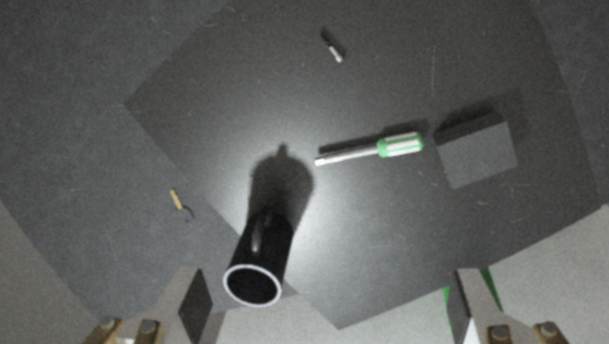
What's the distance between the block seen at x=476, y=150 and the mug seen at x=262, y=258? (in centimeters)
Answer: Roughly 25.5 centimeters.
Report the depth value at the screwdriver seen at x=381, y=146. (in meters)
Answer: Roughly 0.398 meters.
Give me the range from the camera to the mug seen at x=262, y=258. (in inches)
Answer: Roughly 16.0 inches.
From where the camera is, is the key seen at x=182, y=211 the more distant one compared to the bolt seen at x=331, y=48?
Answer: Yes.
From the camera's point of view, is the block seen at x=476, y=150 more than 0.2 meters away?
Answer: Yes.
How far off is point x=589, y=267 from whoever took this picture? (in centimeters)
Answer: Roughly 65.7 centimeters.
